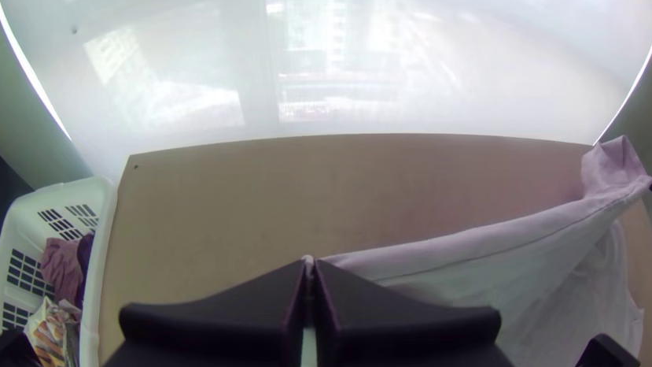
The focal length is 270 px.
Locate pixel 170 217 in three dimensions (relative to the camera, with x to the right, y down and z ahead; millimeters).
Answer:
(-187, 40, 287)

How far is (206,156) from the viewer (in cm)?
34.2

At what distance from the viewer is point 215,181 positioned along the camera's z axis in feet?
1.05

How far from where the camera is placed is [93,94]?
43.1 cm

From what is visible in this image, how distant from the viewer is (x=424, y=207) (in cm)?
30.8

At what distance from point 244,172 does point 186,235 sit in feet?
0.34

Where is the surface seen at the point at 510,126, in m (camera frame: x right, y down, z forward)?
(0.545, -0.173, 0.651)

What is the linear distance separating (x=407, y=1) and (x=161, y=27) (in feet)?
1.45

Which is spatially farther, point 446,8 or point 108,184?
point 446,8

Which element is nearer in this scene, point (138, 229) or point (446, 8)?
point (138, 229)

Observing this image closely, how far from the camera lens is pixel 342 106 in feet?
1.91

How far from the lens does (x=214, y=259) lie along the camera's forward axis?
263 mm

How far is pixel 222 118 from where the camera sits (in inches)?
22.49

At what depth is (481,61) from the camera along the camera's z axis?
48.7 centimetres

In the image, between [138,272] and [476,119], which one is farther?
[476,119]

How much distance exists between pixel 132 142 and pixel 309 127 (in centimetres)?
47.2

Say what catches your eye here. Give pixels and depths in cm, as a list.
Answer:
- basket (93, 282): 21.9 cm

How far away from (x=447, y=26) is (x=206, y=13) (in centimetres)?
44.3
